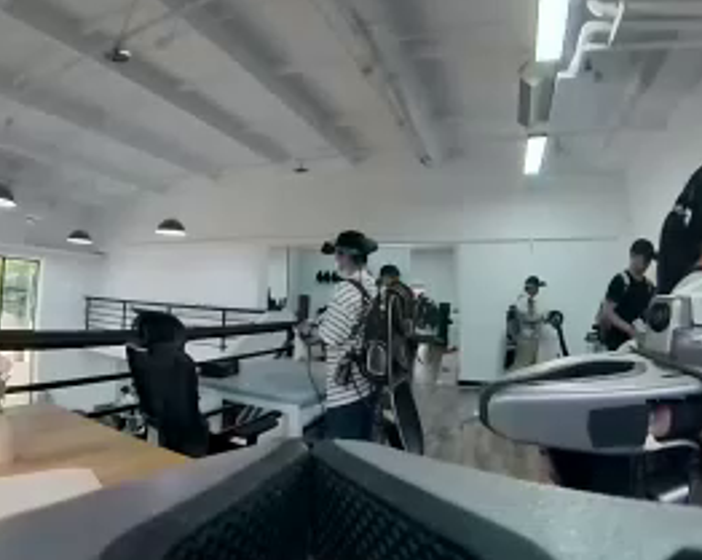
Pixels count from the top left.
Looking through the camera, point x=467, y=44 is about 330 centimetres away.
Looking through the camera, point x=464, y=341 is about 618 centimetres away.
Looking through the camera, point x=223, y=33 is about 319 centimetres away.
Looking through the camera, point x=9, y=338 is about 129 centimetres away.
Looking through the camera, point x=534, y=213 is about 586 centimetres away.
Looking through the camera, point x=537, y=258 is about 585 centimetres away.
